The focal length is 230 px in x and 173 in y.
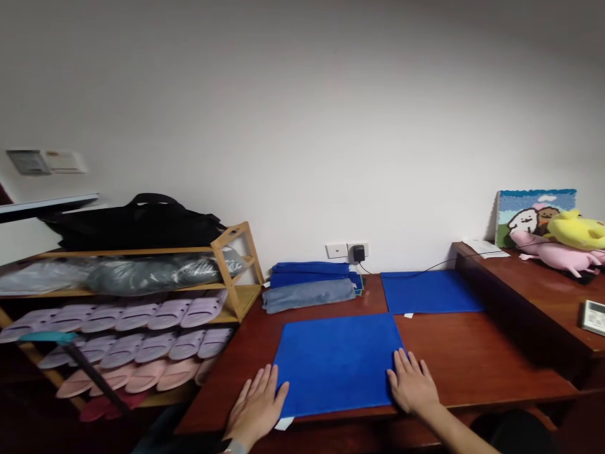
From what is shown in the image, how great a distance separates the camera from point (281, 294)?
0.897 m

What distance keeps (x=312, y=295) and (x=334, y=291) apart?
0.081 m

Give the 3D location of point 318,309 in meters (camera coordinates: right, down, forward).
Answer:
(0.060, 0.381, 0.838)

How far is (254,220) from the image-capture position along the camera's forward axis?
95.7 centimetres

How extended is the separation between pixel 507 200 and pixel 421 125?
57.1cm

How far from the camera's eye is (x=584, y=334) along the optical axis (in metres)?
0.357

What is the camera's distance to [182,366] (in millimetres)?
1127

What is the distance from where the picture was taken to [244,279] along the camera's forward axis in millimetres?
1085

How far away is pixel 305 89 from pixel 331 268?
34.79 inches

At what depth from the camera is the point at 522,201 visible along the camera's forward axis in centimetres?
71.3

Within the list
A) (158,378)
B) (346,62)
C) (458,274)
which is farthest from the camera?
(158,378)

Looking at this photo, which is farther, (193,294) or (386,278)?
(193,294)

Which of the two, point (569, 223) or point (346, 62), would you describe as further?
point (346, 62)

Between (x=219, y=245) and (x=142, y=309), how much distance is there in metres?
0.524

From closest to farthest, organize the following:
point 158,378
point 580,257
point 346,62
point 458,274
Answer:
point 580,257
point 346,62
point 458,274
point 158,378

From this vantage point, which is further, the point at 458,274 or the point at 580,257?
the point at 458,274

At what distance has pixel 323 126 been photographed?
2.809 ft

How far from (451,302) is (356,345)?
38.8cm

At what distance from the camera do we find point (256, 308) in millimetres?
917

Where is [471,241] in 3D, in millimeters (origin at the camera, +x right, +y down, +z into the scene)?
(725, 87, 855)

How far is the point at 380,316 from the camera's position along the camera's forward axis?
28.79 inches

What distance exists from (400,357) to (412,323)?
15.8 cm

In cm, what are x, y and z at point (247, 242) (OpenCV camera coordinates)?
(-19.8, 7.6, 98.3)
